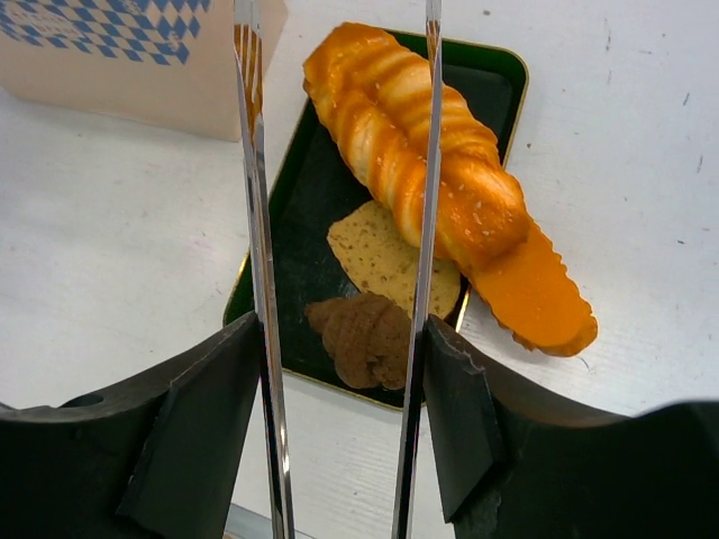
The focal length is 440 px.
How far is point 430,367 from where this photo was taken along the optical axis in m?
0.13

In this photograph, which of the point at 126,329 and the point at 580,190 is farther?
the point at 126,329

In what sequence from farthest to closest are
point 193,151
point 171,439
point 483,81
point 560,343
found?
point 193,151
point 483,81
point 560,343
point 171,439

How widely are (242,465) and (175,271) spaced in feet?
0.59

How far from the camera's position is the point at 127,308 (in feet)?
1.31

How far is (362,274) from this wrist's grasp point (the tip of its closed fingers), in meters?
0.20

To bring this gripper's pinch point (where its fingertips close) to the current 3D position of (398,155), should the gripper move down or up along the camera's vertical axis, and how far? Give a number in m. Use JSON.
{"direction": "up", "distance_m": 0.103}

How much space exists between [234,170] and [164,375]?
35.3 centimetres

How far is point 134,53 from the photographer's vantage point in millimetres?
323

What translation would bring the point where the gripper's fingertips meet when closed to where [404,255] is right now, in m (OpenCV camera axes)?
(0.041, -0.033, 0.191)

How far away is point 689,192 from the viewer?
346 millimetres

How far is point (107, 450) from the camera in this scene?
0.06 meters

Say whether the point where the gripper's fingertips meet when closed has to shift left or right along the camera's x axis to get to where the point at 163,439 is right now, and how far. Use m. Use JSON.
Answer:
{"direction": "left", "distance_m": 0.028}

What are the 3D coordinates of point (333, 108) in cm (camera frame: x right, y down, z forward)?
(-2.1, -13.2, 34.6)

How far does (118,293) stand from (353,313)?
242mm

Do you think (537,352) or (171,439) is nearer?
(171,439)

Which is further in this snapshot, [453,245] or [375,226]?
[375,226]

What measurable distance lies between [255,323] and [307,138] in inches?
11.53

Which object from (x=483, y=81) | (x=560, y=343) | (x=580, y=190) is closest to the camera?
(x=560, y=343)

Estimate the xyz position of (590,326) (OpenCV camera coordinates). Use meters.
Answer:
(0.147, 0.032, 0.279)

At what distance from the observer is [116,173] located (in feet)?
1.42

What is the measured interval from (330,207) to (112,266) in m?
0.21

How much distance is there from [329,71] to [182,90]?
0.12m

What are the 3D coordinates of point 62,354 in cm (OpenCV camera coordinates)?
(-27.2, 7.2, 39.9)

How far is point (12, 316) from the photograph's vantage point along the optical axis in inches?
16.36

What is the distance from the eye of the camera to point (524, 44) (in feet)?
1.31

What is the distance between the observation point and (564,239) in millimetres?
353
